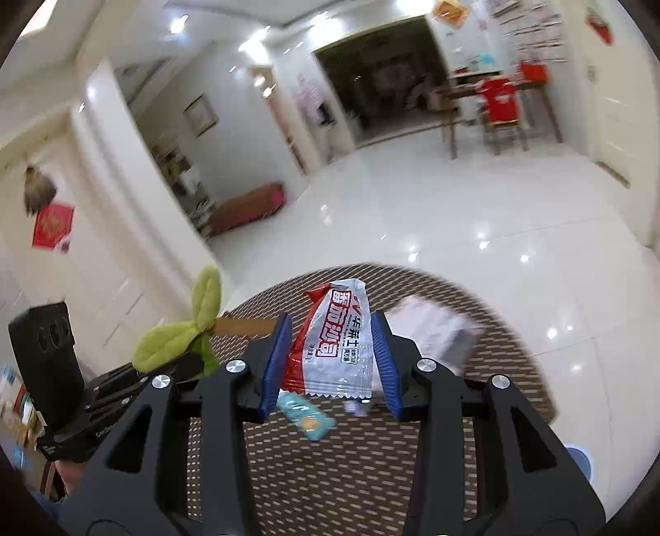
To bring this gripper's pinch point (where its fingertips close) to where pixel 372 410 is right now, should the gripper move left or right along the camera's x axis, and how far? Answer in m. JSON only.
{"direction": "right", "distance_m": 0.041}

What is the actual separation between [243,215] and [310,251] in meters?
1.70

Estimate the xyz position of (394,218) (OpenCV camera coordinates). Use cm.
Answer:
(49.4, -28.3, 191.3)

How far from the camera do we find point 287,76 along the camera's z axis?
143.52 inches

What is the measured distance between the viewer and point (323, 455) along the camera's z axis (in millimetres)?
195

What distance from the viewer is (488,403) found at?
60 millimetres

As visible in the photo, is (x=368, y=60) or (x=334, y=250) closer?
(x=334, y=250)

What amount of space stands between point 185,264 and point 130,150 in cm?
95.7

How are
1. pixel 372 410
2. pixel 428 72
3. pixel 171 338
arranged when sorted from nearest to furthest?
pixel 171 338 → pixel 372 410 → pixel 428 72

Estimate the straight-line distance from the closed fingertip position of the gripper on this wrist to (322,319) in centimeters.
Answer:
0.7

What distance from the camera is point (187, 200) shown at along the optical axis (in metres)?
3.48

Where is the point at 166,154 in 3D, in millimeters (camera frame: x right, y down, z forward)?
(-2569, -1578, 3170)

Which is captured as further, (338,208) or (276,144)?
(276,144)

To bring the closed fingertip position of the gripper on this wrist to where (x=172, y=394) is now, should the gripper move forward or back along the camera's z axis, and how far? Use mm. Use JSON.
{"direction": "back", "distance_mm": 67}

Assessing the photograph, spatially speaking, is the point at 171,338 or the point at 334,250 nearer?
the point at 171,338

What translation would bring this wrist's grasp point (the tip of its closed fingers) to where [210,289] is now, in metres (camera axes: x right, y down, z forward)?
(-0.089, -0.012, 0.042)

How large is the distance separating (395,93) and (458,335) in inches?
211.04

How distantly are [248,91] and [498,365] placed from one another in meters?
3.58

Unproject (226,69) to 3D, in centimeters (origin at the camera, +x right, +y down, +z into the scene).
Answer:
(-132.6, -236.9, 240.7)

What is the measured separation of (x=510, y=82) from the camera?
61.41 inches

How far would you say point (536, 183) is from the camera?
1479mm

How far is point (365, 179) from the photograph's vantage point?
2883mm

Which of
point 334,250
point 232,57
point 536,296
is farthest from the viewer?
point 232,57

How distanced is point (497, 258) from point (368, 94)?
180.67 inches

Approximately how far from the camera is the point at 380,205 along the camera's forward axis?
220.1cm

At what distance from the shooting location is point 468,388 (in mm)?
70

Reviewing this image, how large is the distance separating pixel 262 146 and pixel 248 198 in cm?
71.4
